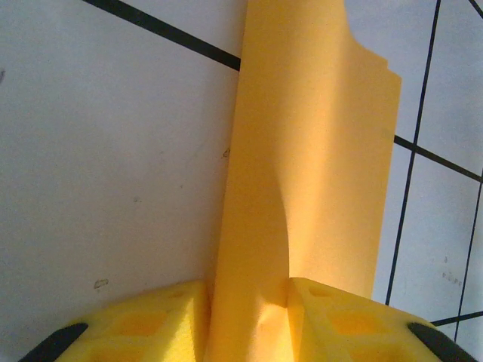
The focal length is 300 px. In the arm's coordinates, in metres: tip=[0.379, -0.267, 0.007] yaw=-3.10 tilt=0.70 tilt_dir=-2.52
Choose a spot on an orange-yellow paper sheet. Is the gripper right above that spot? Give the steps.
Orange-yellow paper sheet: pixel (318, 97)
Spot straight below the gripper: (244, 291)
Offset right in the image ≈ 0.022 m
Offset up in the image ≈ 0.060 m
Image right, in the arm's axes = (cos(yaw), sin(yaw)) = (cos(-3.10), sin(-3.10)) = (-0.999, -0.042)
Image up, in the arm's axes = (-sin(yaw), cos(yaw)) = (0.042, -0.999)
Move = offset right × image right + offset up × image up = 0.022 × (-0.999, -0.042) + 0.060 × (0.042, -0.999) = (-0.019, -0.061) m
New position = tip + move = (0.379, -0.267) + (-0.019, -0.061) = (0.360, -0.328) m
Length of the move = √((-0.019)² + (-0.061)²) = 0.064 m
Lined up (within 0.02 m)? 0.064 ≥ 0.02, so no
